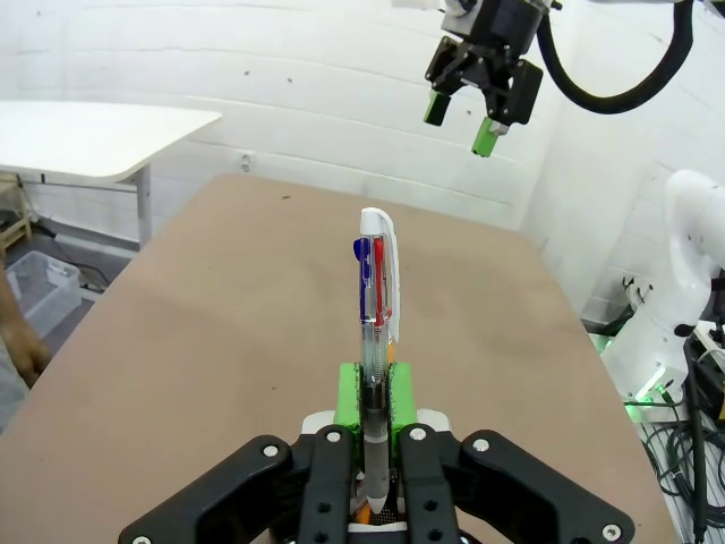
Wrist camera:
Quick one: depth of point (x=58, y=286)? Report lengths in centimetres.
145.2
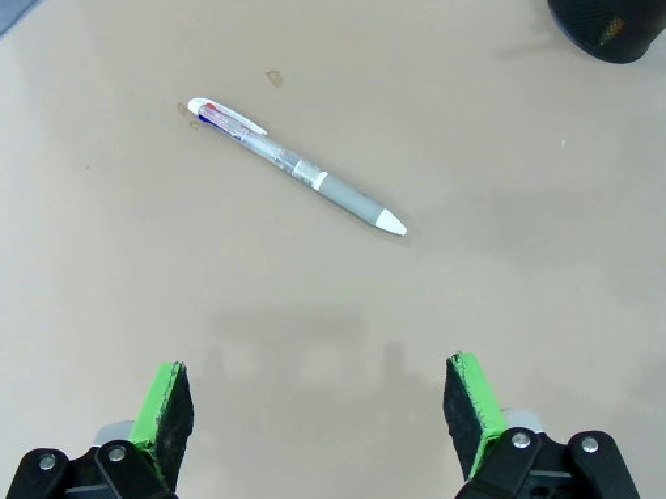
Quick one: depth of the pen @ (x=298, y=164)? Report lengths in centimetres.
24.5
